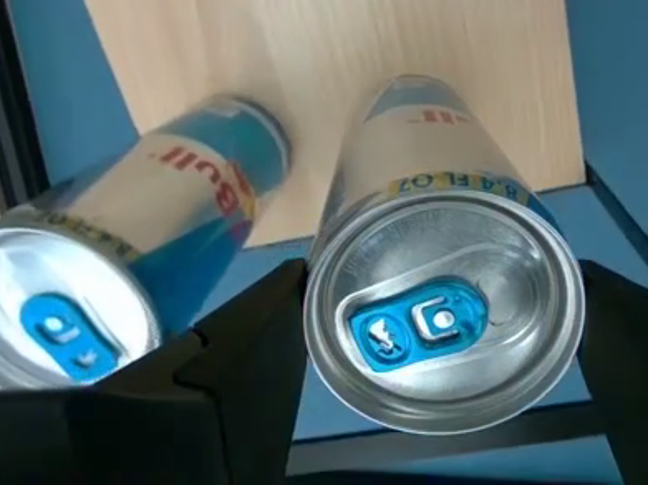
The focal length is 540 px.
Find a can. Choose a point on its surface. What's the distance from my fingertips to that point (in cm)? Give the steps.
Where the fingertips would meet: at (441, 285), depth ~ 11.0 cm
Can: at (446, 295), depth ~ 9.4 cm
Forward = object depth - fingertip depth = 9.4 - 11.0 = -1.6 cm
Right of the fingertips ~ 0.0 cm
Down from the fingertips ~ -0.1 cm
Total distance = sqrt(forward**2 + right**2 + down**2) = sqrt((-1.6)**2 + 0.0**2 + (-0.1)**2) = 1.6 cm
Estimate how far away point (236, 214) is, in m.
0.172
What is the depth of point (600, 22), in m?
0.261
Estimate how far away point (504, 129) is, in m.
0.237
